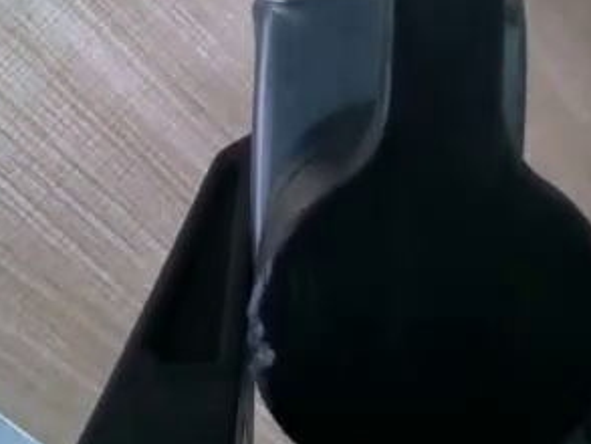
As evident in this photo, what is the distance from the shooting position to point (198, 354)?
0.08 metres

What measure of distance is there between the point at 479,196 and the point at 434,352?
0.051 ft

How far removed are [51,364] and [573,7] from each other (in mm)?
262

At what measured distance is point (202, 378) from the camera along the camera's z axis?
8.0 centimetres

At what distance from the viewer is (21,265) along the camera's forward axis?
0.24m

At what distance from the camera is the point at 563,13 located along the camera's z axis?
0.922 ft

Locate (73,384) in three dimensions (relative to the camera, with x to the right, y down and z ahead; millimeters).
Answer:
(-85, 62, 256)

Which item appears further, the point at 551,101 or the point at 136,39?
the point at 551,101

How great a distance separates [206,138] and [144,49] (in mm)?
40

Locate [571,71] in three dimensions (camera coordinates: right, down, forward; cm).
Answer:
(12.2, -6.6, 28.6)

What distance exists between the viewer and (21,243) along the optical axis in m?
0.24

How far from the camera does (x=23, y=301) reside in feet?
0.81

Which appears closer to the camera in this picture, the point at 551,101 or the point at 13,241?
the point at 13,241

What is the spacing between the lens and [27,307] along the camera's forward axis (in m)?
0.25

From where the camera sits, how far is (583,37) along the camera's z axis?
285mm

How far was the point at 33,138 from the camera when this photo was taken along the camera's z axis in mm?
238

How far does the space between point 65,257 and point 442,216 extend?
21.1 cm

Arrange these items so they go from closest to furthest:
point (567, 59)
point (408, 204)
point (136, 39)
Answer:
point (408, 204)
point (136, 39)
point (567, 59)

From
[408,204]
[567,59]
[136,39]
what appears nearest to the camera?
[408,204]

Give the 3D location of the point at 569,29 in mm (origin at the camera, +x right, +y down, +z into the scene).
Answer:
(120, -85, 282)

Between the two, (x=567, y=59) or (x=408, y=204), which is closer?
(x=408, y=204)

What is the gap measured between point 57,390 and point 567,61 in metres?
0.25

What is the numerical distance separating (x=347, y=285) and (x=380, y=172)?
0.01 metres
